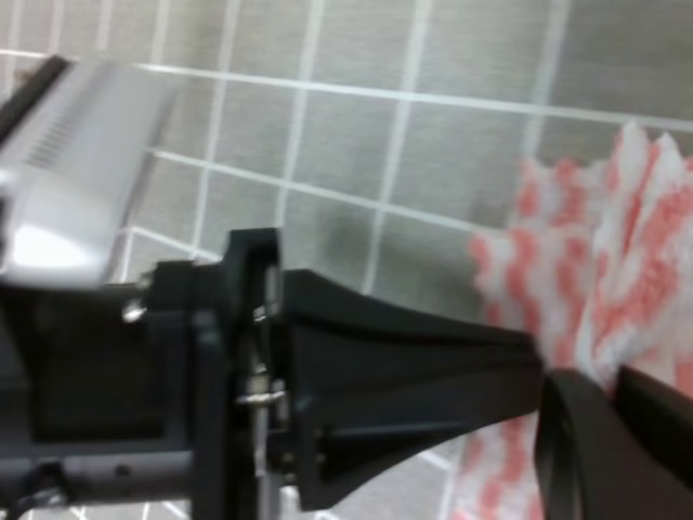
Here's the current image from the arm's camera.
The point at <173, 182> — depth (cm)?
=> 30.4 centimetres
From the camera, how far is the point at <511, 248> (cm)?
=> 19.9 centimetres
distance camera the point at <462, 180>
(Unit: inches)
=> 8.4 inches
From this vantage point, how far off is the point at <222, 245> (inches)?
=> 11.1 inches
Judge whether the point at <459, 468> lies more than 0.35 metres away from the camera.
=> no
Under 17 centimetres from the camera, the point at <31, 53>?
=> no
